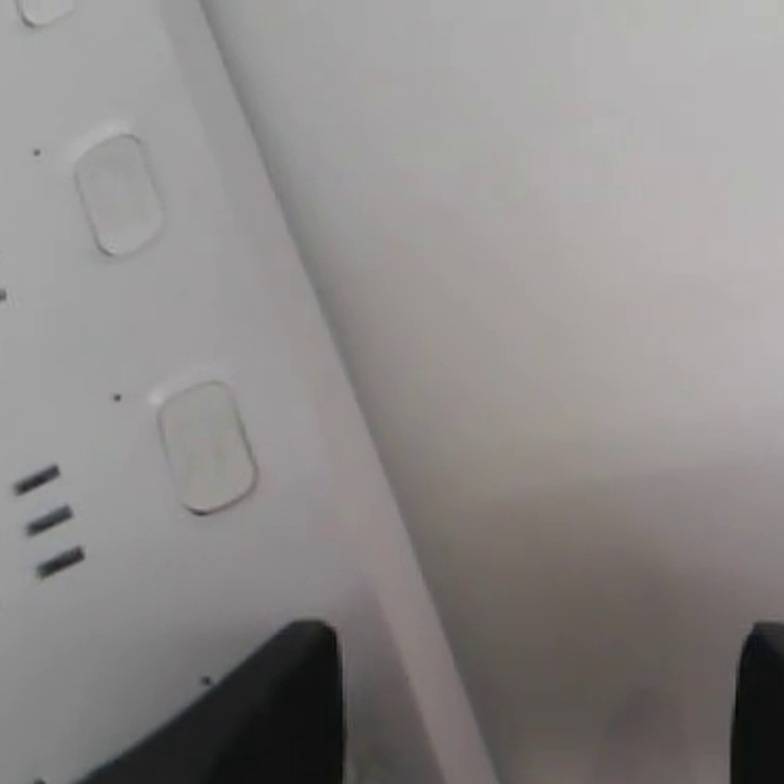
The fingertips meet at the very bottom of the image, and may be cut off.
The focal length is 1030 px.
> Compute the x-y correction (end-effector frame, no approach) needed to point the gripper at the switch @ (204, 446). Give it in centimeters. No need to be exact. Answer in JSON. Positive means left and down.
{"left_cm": 4, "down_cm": -3}
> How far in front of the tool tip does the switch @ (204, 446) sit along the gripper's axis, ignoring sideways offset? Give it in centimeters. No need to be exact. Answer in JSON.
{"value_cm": 3}
